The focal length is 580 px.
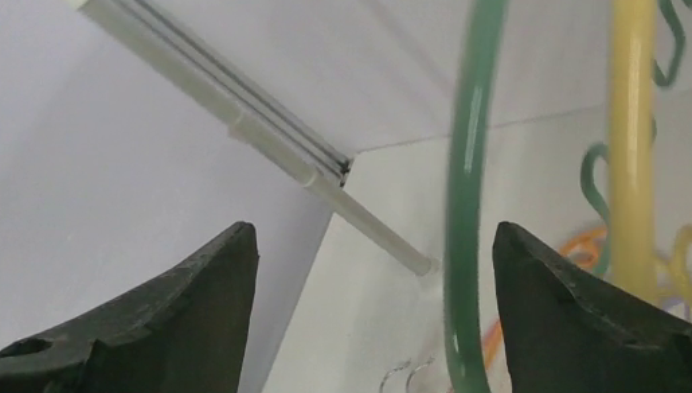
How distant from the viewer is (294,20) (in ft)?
2.549

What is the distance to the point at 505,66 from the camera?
0.703 meters

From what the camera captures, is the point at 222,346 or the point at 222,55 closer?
the point at 222,346

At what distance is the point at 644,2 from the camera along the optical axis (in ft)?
0.434

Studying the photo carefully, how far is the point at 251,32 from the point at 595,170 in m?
0.505

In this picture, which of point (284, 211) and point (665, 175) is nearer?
point (665, 175)

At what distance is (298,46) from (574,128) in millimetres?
394

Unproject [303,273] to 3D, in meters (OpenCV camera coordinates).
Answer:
(-0.073, 0.134, 1.032)

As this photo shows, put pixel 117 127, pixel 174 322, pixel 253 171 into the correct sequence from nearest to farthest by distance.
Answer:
pixel 174 322 → pixel 117 127 → pixel 253 171

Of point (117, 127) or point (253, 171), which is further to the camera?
point (253, 171)

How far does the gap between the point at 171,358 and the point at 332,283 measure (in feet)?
2.652

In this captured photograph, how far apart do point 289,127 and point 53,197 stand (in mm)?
385

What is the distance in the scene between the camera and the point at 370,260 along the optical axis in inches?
33.59

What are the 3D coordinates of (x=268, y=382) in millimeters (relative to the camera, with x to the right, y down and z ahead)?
(-113, 272, 873)

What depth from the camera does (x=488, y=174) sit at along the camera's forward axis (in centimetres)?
77.3

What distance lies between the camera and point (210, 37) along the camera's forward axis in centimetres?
88.1

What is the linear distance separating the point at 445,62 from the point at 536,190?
0.658 feet

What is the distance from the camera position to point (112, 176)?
830mm

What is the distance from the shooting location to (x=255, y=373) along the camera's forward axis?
3.086 ft

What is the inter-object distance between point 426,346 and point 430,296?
0.060 metres

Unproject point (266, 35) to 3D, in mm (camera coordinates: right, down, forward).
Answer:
(-113, -231, 828)

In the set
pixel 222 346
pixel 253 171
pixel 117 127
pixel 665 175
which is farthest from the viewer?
pixel 253 171

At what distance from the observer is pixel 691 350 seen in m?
0.069
